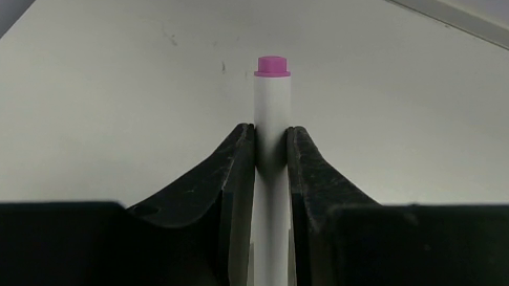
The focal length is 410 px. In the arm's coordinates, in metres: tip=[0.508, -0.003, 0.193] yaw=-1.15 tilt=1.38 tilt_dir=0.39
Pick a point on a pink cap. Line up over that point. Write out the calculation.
Pink cap: pixel (273, 66)
Where the gripper would land: (271, 133)
Error right in the picture ≈ -0.001 m
Error up in the picture ≈ 0.016 m
Picture right, in the arm's axes = (cos(yaw), sin(yaw)) = (cos(-1.15), sin(-1.15)) = (0.408, -0.913)
Picture up, in the arm's axes = (-sin(yaw), cos(yaw)) = (0.913, 0.408)
Move = error right × picture right + error up × picture up = -0.001 × (0.408, -0.913) + 0.016 × (0.913, 0.408) = (0.014, 0.007) m
Target = tip + move = (0.508, -0.003) + (0.014, 0.007) = (0.522, 0.004) m
Distance to move = √(0.014² + 0.007²) = 0.016 m
Lined up to begin with (within 0.02 m)? 0.016 < 0.02, so yes
